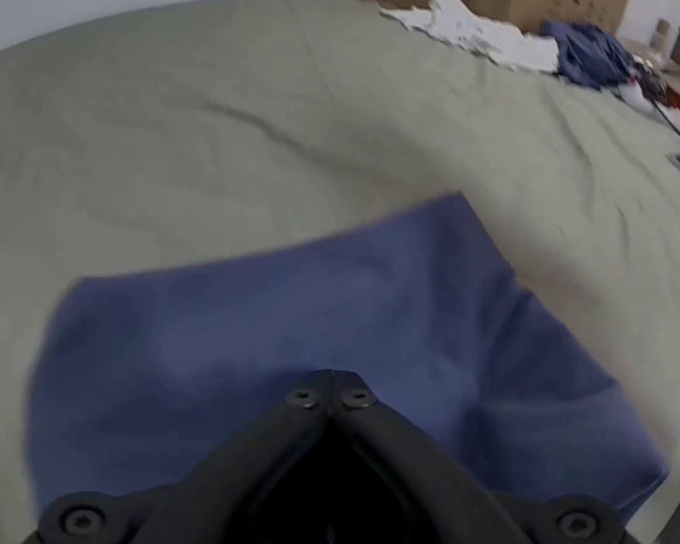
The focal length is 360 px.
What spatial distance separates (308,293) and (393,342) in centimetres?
4.7

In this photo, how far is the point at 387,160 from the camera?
274 millimetres

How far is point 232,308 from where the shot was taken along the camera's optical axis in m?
0.165

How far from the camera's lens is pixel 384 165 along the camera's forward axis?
269mm

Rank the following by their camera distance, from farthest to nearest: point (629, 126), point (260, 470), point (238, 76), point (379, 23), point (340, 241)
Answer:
point (379, 23)
point (629, 126)
point (238, 76)
point (340, 241)
point (260, 470)

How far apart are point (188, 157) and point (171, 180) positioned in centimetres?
3.0

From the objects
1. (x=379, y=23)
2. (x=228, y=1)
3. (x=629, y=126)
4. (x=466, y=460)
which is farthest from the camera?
(x=228, y=1)

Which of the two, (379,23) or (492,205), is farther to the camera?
(379,23)

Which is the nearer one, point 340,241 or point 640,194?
point 340,241

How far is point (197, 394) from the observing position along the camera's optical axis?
0.463ft

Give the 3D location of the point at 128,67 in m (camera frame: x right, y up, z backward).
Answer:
(-0.292, 0.269, -0.382)

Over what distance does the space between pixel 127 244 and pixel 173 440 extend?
0.127 m

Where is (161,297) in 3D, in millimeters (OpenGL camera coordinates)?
(-87, -15, -164)

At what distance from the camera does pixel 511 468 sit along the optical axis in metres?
0.124

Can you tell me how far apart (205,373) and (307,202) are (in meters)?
0.132

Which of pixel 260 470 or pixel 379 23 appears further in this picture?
pixel 379 23

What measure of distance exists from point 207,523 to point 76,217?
23.8 cm

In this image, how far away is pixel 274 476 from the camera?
69mm

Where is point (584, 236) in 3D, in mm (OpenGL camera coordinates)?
(189, 21, -238)

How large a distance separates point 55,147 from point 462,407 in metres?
0.380

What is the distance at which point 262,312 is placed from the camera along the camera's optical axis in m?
0.166

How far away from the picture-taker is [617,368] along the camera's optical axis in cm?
17.0

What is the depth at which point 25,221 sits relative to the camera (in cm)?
19.8
